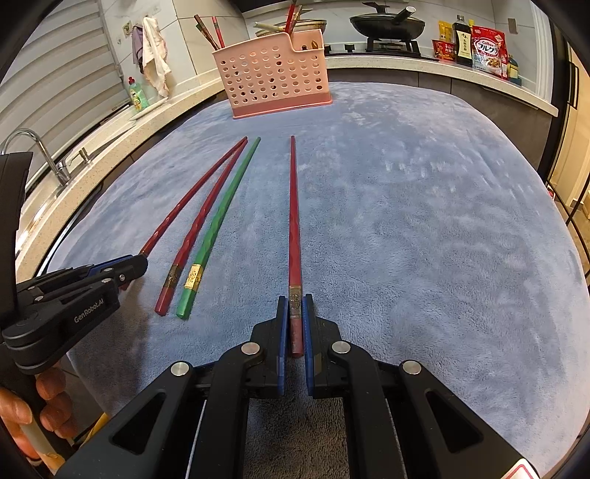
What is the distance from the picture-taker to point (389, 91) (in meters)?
0.362

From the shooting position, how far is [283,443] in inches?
3.02

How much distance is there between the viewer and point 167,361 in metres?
0.111

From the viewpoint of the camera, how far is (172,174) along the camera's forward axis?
263mm

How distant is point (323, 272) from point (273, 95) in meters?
0.339

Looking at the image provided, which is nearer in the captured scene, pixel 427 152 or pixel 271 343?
pixel 271 343

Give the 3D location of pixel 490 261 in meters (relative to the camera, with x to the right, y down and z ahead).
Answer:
(0.130, 0.009, 0.112)

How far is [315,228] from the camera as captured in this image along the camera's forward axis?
0.515 ft

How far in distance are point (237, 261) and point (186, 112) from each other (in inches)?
24.48

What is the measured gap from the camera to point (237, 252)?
0.156m

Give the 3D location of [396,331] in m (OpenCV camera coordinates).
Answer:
(0.051, 0.043, 0.104)

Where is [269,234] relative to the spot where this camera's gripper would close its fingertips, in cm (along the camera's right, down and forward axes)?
(-2.0, -4.6, 3.2)

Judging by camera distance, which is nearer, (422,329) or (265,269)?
(422,329)

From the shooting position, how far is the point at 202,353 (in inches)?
4.45

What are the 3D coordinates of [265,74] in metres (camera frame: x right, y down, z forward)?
(-0.051, -0.284, 0.294)

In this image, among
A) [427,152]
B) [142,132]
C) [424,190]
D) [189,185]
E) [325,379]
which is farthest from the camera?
[142,132]

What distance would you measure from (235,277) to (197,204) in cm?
10.3

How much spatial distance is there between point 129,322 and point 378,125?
13.28 inches

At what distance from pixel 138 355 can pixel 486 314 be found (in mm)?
221

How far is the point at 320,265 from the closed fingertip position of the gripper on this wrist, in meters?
0.030

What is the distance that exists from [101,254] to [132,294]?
107 millimetres

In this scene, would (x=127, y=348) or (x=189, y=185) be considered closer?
(x=127, y=348)

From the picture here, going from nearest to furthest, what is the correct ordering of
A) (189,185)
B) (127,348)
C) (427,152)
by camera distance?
(127,348), (427,152), (189,185)

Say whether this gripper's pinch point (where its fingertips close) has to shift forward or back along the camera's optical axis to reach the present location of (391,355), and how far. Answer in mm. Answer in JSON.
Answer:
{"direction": "back", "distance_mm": 33}

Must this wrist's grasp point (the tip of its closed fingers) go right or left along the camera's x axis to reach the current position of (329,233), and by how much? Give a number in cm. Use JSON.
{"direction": "right", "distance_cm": 2.1}

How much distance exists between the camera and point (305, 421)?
0.083 metres

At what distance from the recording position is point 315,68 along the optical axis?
285mm
